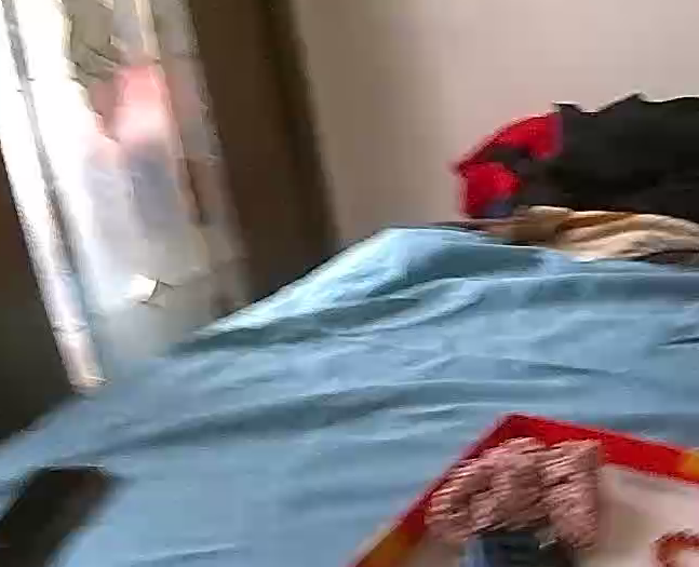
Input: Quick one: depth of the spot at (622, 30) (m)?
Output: around 0.867 metres
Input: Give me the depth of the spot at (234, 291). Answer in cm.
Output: around 113.6 centimetres
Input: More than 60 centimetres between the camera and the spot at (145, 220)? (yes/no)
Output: yes
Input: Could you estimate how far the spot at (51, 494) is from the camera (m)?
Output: around 0.411 metres
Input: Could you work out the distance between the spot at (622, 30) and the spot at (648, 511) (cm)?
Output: around 77.7 centimetres
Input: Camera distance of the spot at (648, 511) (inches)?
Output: around 12.5 inches
